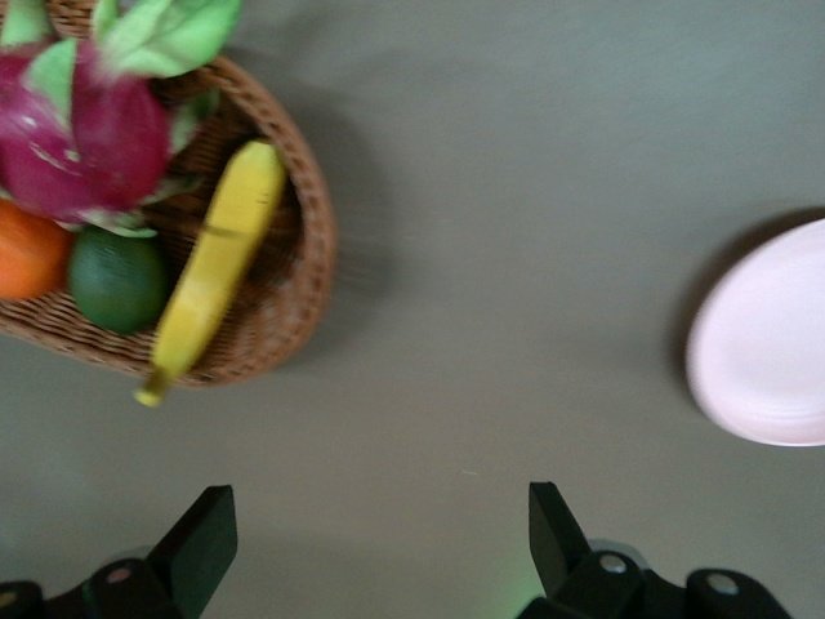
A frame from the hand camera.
**Question:** how long the banana is (mm)? Just the number.
**Answer:** 188

**Question:** Tell me how far into the scene the banana sits, measured from the camera. Give it in mm. Just the number.
**Answer:** 309

**Question:** Let me know the depth of the pink plate. Give it in mm. Just the number.
**Answer:** 389

**Question:** How about the banana, does it exceed 70 mm across? True or false?
**Answer:** false

**Question:** I want to know how far the wicker basket is from the camera. Give it in mm. Just the number.
**Answer:** 374

